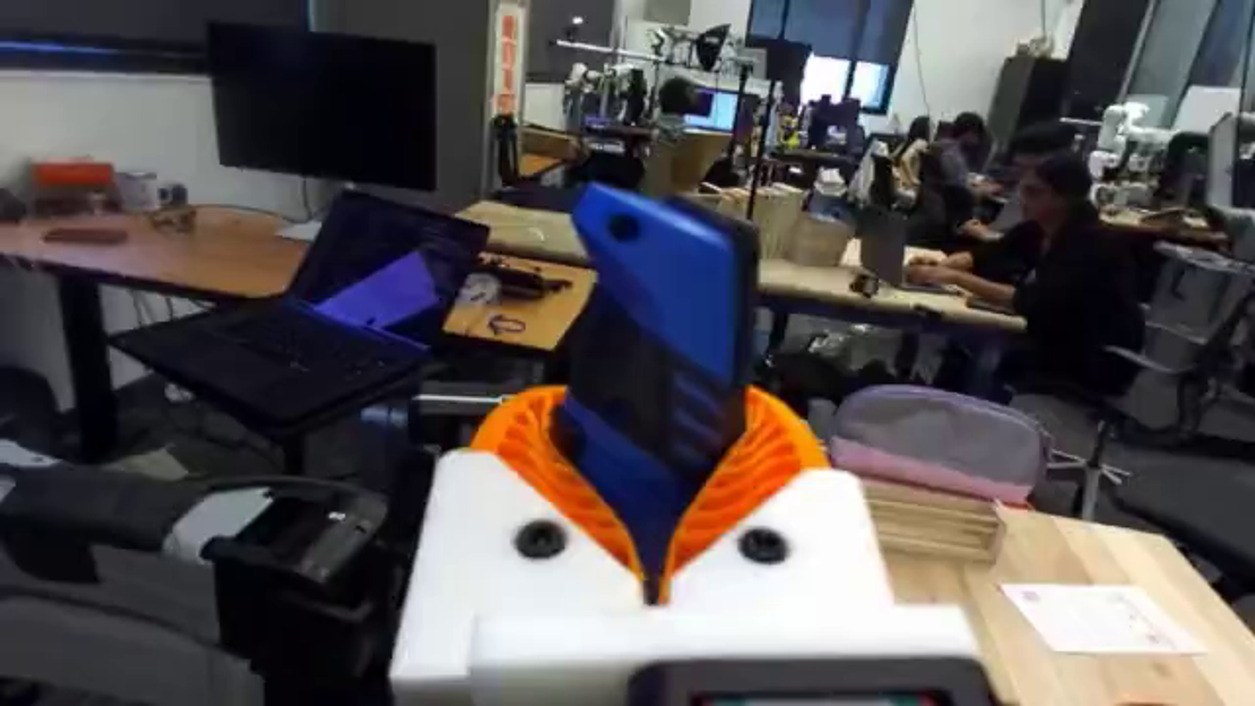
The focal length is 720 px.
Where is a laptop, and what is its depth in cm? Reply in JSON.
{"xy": [285, 355], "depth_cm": 90.2}
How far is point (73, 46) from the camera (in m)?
1.721
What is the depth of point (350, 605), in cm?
32.3
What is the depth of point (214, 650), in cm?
33.2
